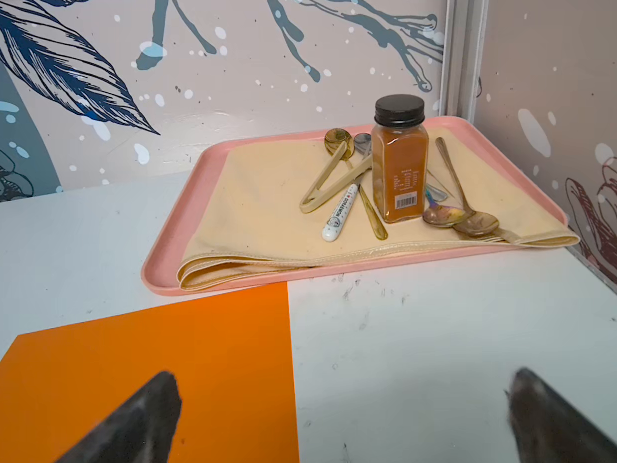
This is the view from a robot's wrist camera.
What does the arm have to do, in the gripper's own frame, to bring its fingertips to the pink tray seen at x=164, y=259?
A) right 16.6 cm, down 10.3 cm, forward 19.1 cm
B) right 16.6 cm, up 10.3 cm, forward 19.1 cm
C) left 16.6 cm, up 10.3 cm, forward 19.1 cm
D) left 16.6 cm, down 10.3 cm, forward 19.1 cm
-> D) left 16.6 cm, down 10.3 cm, forward 19.1 cm
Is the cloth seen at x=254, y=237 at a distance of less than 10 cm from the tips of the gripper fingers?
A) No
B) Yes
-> A) No
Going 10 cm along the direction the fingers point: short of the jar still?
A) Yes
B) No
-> A) Yes
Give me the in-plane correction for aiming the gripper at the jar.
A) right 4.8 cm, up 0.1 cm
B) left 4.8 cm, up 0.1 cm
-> A) right 4.8 cm, up 0.1 cm
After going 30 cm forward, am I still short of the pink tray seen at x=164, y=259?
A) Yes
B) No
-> B) No
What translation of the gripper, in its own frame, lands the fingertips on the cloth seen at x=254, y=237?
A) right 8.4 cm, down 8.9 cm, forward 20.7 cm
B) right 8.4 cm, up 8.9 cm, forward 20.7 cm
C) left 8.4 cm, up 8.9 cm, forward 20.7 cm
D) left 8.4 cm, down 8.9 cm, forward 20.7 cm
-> D) left 8.4 cm, down 8.9 cm, forward 20.7 cm
